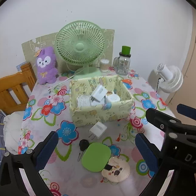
<question>Quick one: point (60, 112) or the white plug adapter at (98, 129), which is farther out from the camera? Answer in a sentence.</question>
<answer>Of the white plug adapter at (98, 129) and point (60, 112), the one farther from the camera is point (60, 112).</answer>
<question>How much distance separates the camera from the green case at (96, 156)? No need to be exact. Answer in a sentence.</question>
<answer>From where the picture was taken, the green case at (96, 156) is about 23cm away.</answer>
<question>How far away does point (41, 92) sit from the point where this was shot? No need to be exact. Answer in a sentence.</question>
<answer>From the viewpoint of this photo, point (41, 92) is 45cm away.</answer>
<question>distance from camera to the table at (71, 178)? No need to be exact. Answer in a sentence.</question>
<answer>The distance between the lens and the table at (71, 178) is 18cm.</answer>
<question>Give the 3D distance separating the green case at (96, 156) and the table at (71, 178). No need to be exact. Answer in a sentence.</question>
<answer>The distance of the green case at (96, 156) from the table at (71, 178) is about 10cm.</answer>
<question>Can you measure the white plug adapter at (98, 129) to point (24, 121)? No need to be exact. Answer in a sentence.</question>
<answer>From the white plug adapter at (98, 129) to point (24, 121) it is 34cm.</answer>
<question>I'm wondering how far point (41, 92) is from point (60, 112). No need to be exact. Answer in a sentence.</question>
<answer>The distance from point (60, 112) to point (41, 92) is 21cm.</answer>
<question>Which object lies further away from the lens, point (118, 154) or point (61, 56)? Answer in a sentence.</question>
<answer>Between point (118, 154) and point (61, 56), the one lying at greater depth is point (61, 56).</answer>
